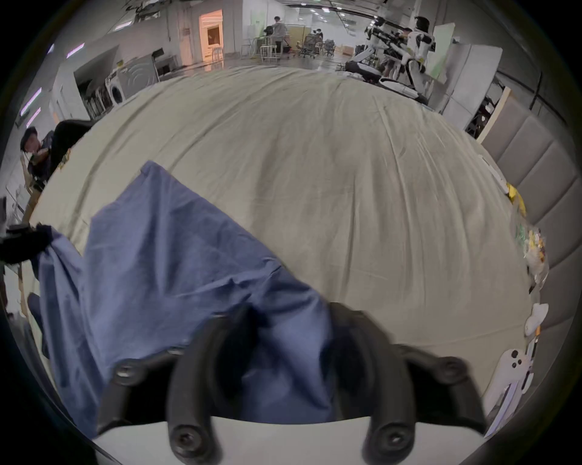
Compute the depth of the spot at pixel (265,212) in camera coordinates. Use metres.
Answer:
0.136 m
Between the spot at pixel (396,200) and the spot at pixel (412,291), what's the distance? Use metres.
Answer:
0.091 m
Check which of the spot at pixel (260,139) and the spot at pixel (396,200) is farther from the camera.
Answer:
the spot at pixel (260,139)
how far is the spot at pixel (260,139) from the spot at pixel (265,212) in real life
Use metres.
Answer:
0.107 m
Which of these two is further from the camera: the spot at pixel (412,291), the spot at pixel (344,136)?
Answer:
the spot at pixel (344,136)
